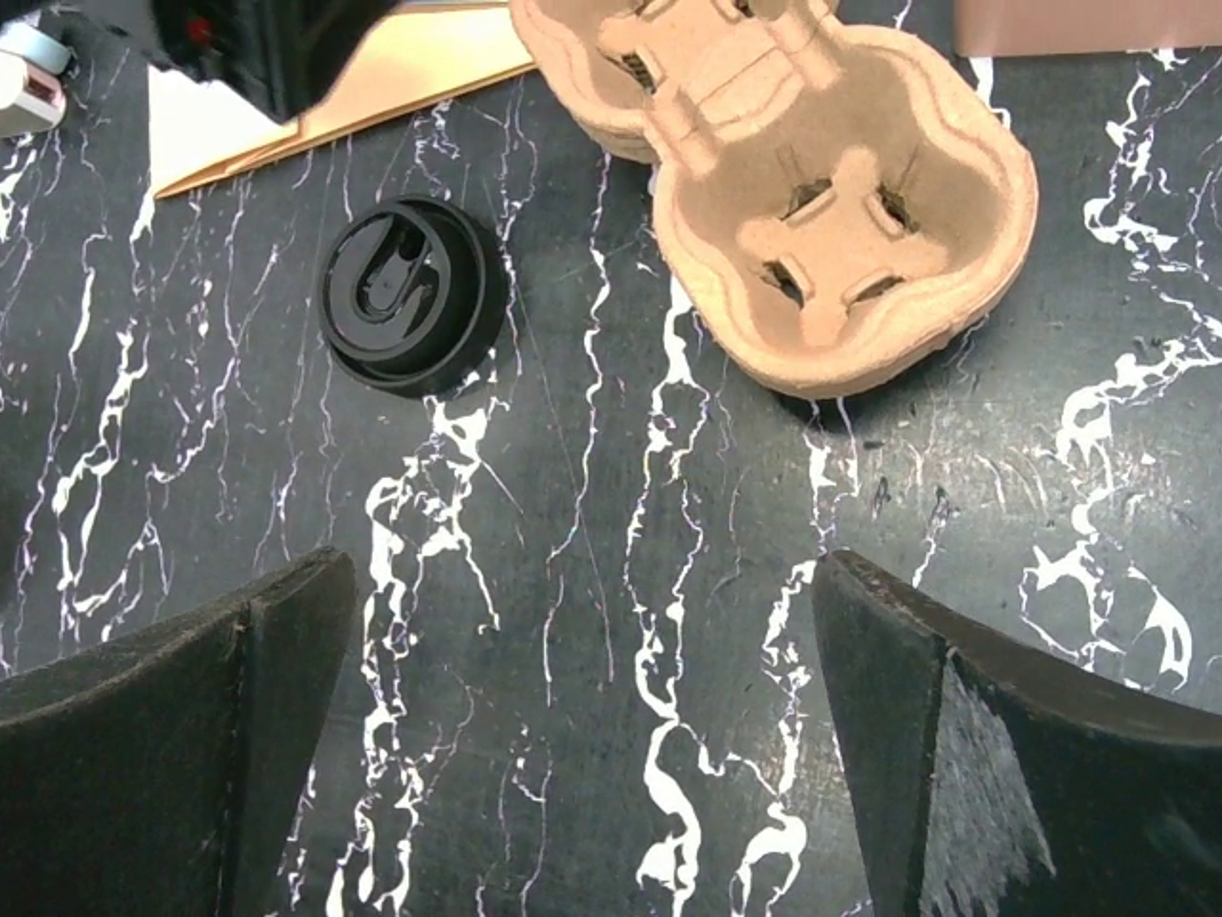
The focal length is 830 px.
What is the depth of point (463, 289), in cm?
35.3
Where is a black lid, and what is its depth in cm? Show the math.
Position in the image: (413, 277)
Endpoints: (381, 389), (444, 201)
Size in pixels = √((444 − 381)² + (389 − 201)²) = 198 px
Actual size ≈ 8.9 cm
Distance = focal length × actual size ÷ size in pixels = 830 × 8.9 ÷ 198 = 37.3 cm
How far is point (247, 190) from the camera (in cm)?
43.4
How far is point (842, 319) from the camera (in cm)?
29.5
